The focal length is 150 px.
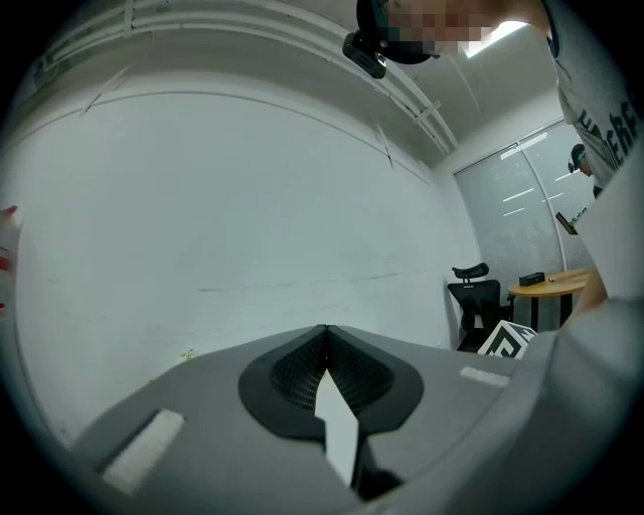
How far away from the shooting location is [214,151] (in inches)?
18.98

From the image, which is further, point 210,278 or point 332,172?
point 332,172

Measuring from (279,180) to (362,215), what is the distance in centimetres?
46.8

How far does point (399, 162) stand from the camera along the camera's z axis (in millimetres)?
1278

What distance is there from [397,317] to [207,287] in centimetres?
91.0

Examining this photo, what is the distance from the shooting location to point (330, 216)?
0.699 meters

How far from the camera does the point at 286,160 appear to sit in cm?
64.6

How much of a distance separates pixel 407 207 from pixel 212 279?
130.3cm

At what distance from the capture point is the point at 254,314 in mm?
459

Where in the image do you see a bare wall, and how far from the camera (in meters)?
(253,202), 0.534 meters

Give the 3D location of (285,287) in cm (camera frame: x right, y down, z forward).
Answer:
(-13.6, 11.7, 53.2)

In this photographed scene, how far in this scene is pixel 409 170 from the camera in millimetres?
1342

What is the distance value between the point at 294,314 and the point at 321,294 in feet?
0.439

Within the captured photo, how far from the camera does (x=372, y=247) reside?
79.2cm

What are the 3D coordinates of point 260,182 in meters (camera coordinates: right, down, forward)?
(-0.258, -0.297, 0.563)

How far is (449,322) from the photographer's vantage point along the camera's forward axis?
1144mm

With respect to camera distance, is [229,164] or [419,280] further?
[419,280]

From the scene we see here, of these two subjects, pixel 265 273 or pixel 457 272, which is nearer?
pixel 265 273
